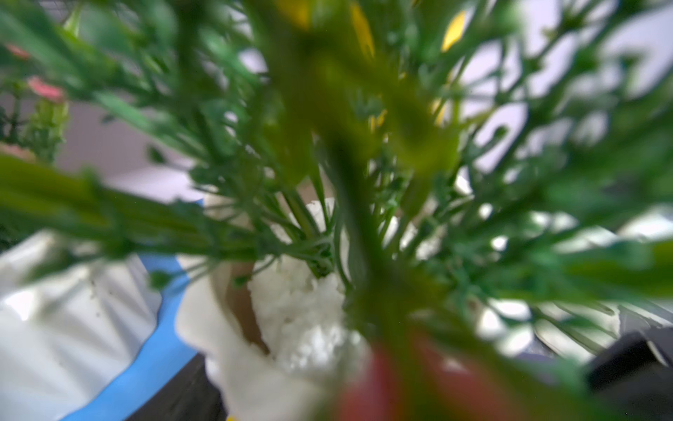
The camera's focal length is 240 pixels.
Quick check: how far is the surface at (75, 373) from the surface at (200, 399)?
Answer: ~4.5 in
What is the Euclidean distance between the surface at (131, 368) and the surface at (246, 397)?
Answer: Roughly 5.0 in in a straight line.
At what distance from the camera does the surface at (225, 402) appear?
Answer: Maybe 2.7 in.
Can you tell how far the surface at (200, 399) is from the camera?
Answer: 2.4 in or so.
What is the true 3D distance from the surface at (469, 384) to the surface at (63, 357)?
Answer: ~6.9 in
Between the surface at (131, 368) and the surface at (63, 357), which is at greater depth?
Answer: The surface at (131, 368) is more distant.
